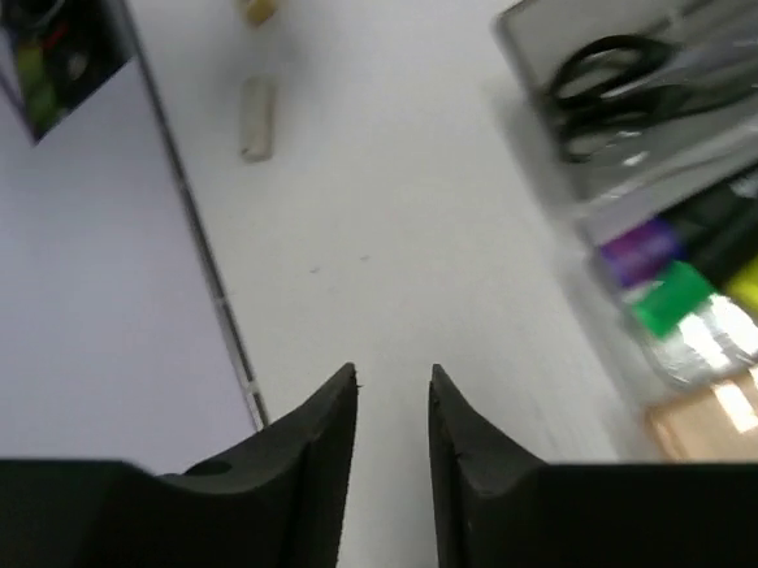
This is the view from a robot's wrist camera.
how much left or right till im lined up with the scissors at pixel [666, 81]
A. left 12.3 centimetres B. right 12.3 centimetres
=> B. right 12.3 centimetres
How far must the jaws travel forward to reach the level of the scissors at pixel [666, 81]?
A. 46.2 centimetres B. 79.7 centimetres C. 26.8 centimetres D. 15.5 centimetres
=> D. 15.5 centimetres
